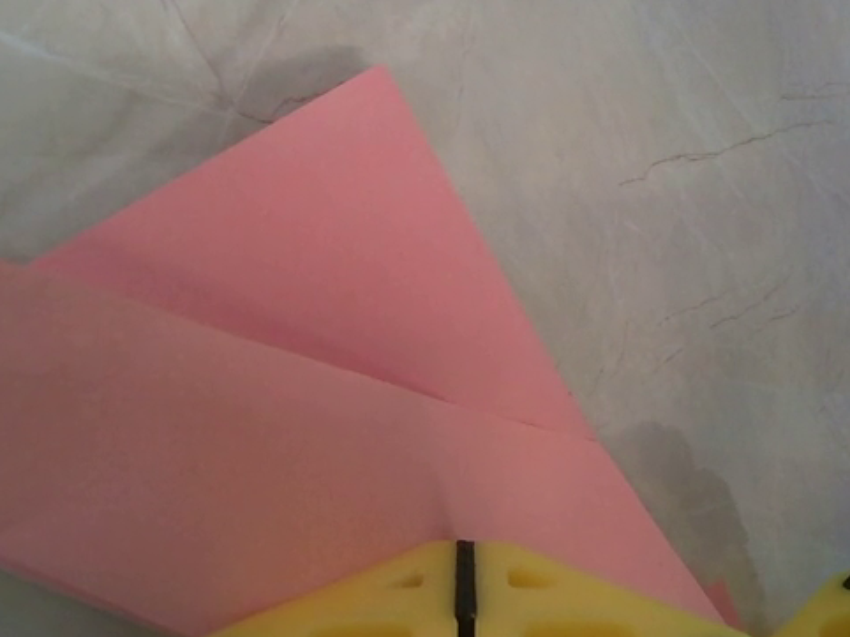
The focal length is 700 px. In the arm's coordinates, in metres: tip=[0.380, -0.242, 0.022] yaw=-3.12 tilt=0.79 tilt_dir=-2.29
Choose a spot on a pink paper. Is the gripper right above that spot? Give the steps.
Pink paper: pixel (189, 473)
Where the gripper would land: (454, 574)
Offset right in the picture: about -0.036 m
Offset up in the picture: about 0.016 m
Picture right, in the arm's axes = (cos(yaw), sin(yaw)) = (cos(-3.12), sin(-3.12)) = (-1.000, -0.022)
Picture up, in the arm's axes = (-sin(yaw), cos(yaw)) = (0.022, -1.000)
Move = offset right * picture right + offset up * picture up = -0.036 * (-1.000, -0.022) + 0.016 * (0.022, -1.000) = (0.036, -0.015) m
Goal = tip + move = (0.380, -0.242) + (0.036, -0.015) = (0.416, -0.257) m
Distance to move = sqrt(0.036^2 + (-0.015)^2) = 0.039 m
Lined up (within 0.02 m)? 0.039 >= 0.02, so no
